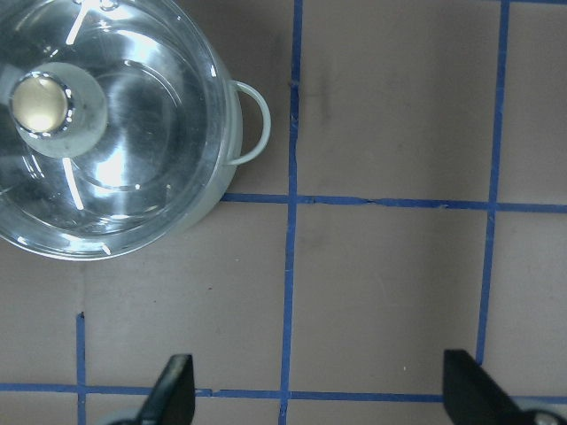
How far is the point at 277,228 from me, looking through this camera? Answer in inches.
19.0 inches
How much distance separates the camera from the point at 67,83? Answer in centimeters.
28.5 centimeters
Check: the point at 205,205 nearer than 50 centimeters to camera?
Yes
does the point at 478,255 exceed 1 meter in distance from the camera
No
